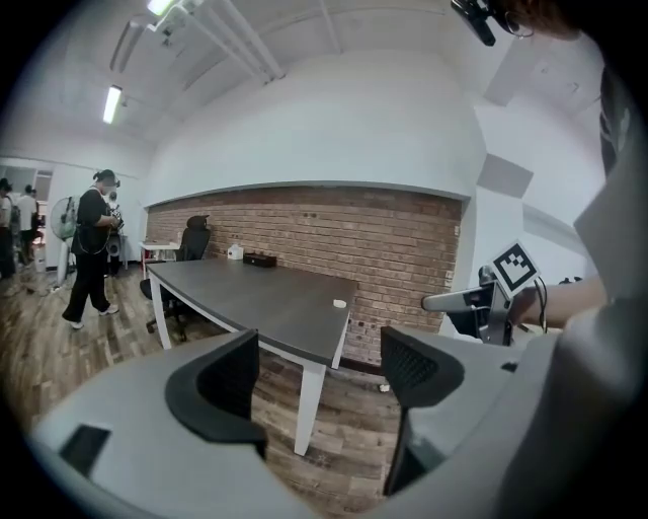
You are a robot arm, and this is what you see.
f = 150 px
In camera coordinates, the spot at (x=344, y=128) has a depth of 925 mm.
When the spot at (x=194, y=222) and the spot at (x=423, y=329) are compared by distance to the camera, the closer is the spot at (x=423, y=329).
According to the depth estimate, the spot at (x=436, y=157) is 764 mm from the camera.
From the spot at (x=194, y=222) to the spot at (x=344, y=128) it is 1703 mm.
